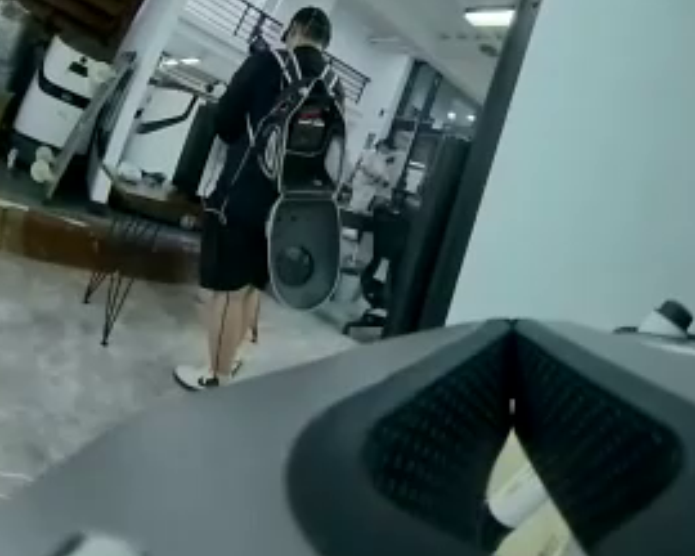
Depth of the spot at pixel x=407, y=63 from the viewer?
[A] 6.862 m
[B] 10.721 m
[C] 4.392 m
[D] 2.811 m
D

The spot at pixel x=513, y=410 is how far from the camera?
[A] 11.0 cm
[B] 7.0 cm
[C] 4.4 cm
A

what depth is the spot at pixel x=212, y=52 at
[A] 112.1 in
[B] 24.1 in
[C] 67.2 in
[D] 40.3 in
A

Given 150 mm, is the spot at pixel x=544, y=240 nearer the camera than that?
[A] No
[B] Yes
A

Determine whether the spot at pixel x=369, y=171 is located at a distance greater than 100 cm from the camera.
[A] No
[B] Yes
B

